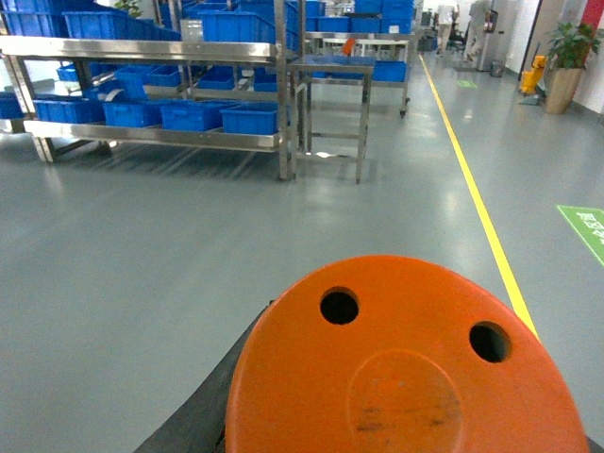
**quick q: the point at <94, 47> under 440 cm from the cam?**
Yes

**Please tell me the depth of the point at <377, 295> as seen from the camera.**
8 cm

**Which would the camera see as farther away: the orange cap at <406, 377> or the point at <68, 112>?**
The point at <68, 112>

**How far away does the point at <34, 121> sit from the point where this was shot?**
270 cm

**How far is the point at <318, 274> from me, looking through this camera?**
9 cm

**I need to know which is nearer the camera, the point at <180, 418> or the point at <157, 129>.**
The point at <180, 418>

